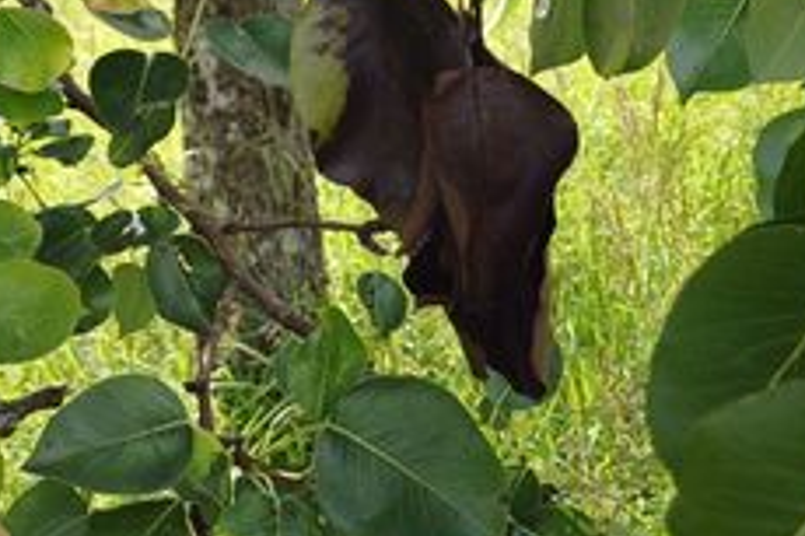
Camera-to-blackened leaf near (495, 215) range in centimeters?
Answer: Around 53.0cm
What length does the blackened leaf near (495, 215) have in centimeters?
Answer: Around 6.9cm
